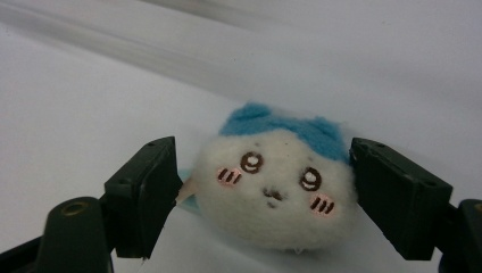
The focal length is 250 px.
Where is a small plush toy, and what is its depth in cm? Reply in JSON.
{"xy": [269, 181], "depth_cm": 8.3}
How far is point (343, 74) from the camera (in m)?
0.125
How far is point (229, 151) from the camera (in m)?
0.091
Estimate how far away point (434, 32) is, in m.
0.124
